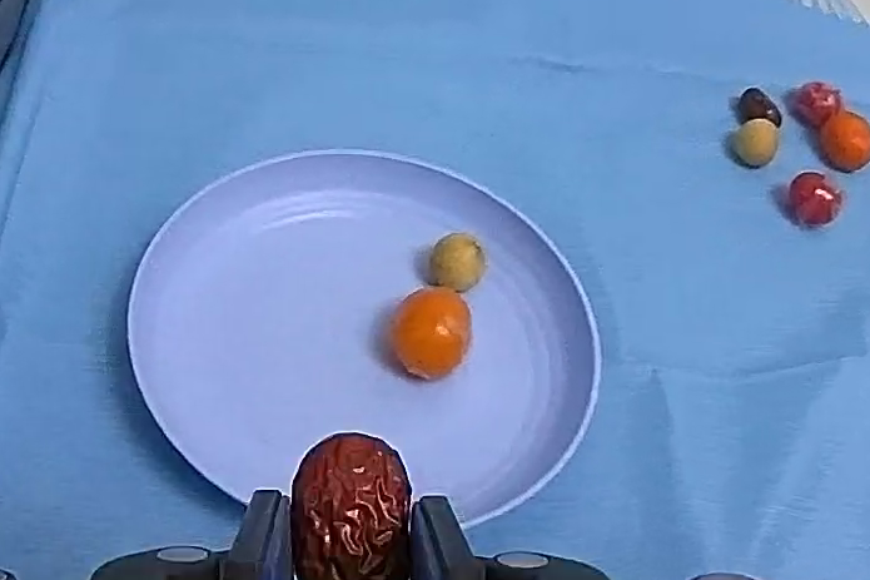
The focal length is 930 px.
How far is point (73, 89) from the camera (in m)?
0.487
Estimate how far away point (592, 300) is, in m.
0.445
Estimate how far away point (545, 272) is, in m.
0.428
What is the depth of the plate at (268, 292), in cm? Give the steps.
Actual span ~ 20.3 cm
Edge pixels: (129, 307), (599, 357)
Apparent span = sqrt((599 - 129)**2 + (357 - 307)**2) = 473 px
Distance = focal length * actual span / apparent span = 930 * 20.3 / 473 = 39.9 cm
